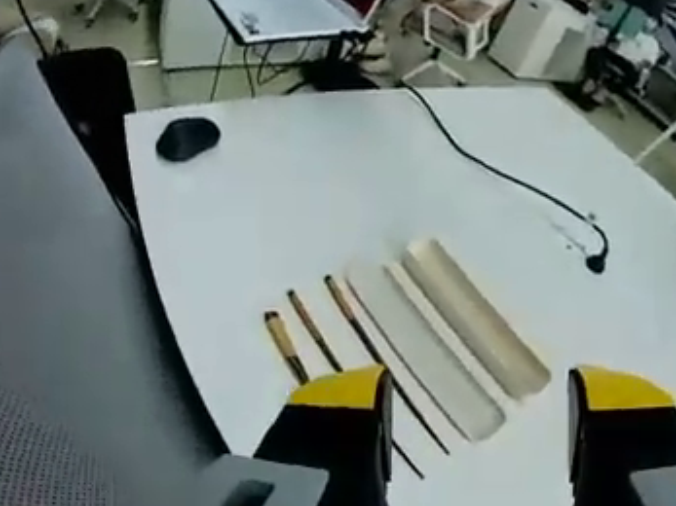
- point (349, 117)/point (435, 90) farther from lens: Point (435, 90).
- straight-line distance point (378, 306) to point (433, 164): 32 cm.
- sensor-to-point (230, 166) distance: 56 cm.
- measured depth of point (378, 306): 46 cm.
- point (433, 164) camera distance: 67 cm.
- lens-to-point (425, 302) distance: 48 cm.
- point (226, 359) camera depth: 39 cm.
